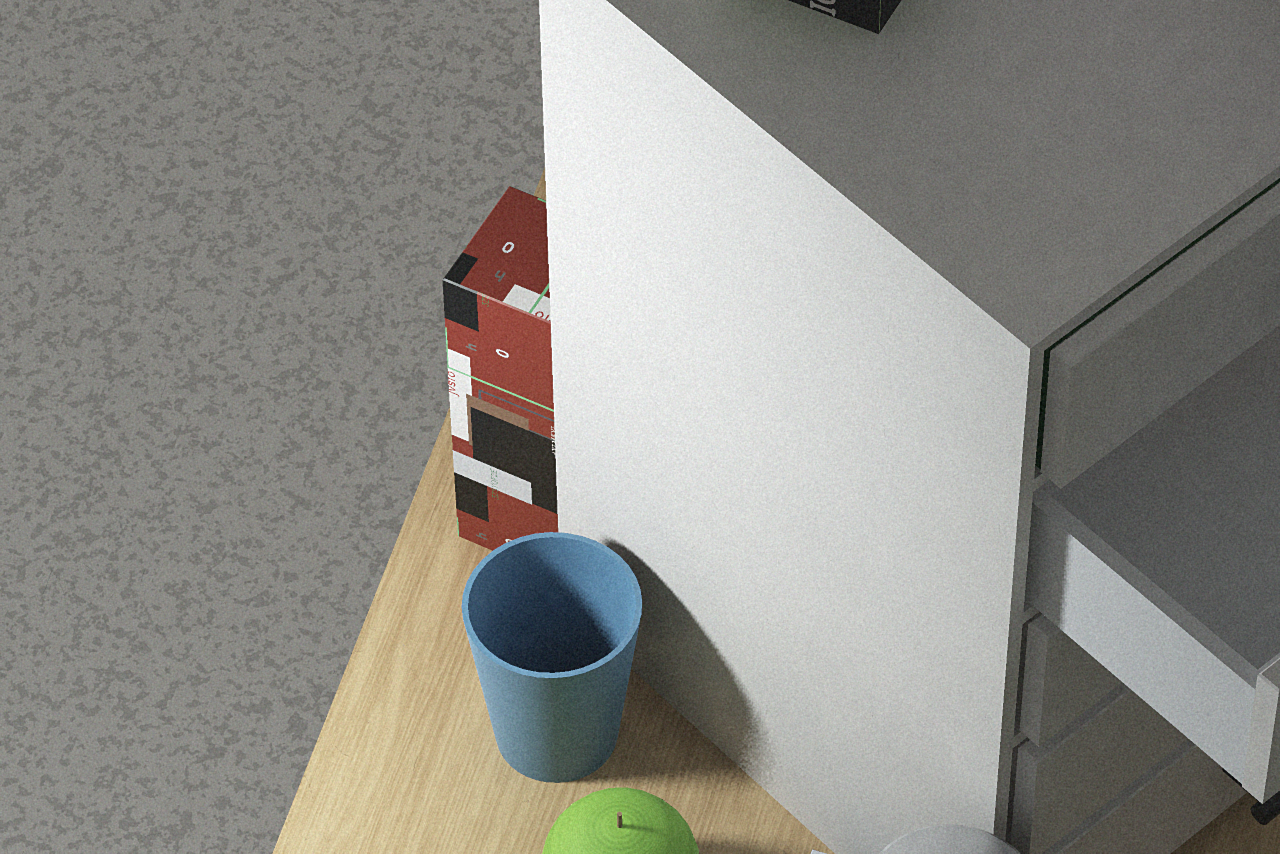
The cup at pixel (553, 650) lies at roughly 2.61m from the camera.
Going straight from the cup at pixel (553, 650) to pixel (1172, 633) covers 0.48m.
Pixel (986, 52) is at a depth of 2.25m.
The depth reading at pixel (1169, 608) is 2.21m.
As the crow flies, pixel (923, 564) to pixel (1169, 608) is 0.15m.
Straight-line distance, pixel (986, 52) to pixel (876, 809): 0.43m.
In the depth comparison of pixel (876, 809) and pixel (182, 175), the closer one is pixel (876, 809).
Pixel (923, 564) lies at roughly 2.33m from the camera.
